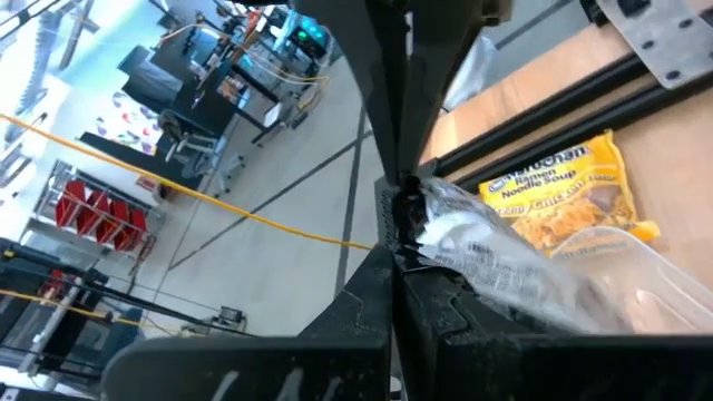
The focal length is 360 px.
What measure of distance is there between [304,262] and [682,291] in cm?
209.7

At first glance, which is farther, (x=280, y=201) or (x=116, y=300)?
(x=280, y=201)

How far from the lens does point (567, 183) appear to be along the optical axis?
322mm

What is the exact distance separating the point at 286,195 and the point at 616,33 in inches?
106.96

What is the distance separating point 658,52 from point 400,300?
0.40 m

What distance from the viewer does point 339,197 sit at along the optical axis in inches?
91.92

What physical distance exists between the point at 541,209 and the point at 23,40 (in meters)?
5.53

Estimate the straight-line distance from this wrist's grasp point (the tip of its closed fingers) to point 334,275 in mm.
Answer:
1880

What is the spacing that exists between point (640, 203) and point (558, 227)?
70mm

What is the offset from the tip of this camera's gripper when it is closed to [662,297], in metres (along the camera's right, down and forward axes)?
(0.208, 0.049, 0.147)

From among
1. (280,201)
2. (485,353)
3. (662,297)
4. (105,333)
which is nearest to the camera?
(485,353)

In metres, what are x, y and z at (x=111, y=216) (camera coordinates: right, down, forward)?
(-3.626, 0.187, 5.234)

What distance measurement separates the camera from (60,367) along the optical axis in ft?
6.67

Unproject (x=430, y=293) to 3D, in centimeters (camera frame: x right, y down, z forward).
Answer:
(1.5, 1.8, 7.4)

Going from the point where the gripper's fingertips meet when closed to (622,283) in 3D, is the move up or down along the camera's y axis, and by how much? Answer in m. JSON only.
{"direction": "down", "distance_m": 0.043}

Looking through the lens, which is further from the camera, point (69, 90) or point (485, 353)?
point (69, 90)

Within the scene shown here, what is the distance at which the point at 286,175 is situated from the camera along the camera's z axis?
318.1cm

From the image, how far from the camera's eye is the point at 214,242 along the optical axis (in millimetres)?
3728

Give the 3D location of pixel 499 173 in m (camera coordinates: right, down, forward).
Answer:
(0.157, -0.034, 0.402)

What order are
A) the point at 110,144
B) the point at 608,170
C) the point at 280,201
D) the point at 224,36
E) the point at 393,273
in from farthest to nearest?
the point at 110,144
the point at 224,36
the point at 280,201
the point at 608,170
the point at 393,273

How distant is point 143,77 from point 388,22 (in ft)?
15.83

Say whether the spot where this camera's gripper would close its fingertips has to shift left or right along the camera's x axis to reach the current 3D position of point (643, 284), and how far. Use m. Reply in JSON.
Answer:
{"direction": "right", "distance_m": 0.203}

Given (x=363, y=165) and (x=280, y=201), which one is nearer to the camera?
(x=363, y=165)

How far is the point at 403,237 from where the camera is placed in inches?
4.17

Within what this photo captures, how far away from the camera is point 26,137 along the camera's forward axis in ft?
15.06

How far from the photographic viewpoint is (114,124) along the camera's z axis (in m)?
4.27

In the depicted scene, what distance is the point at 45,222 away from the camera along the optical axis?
4803mm
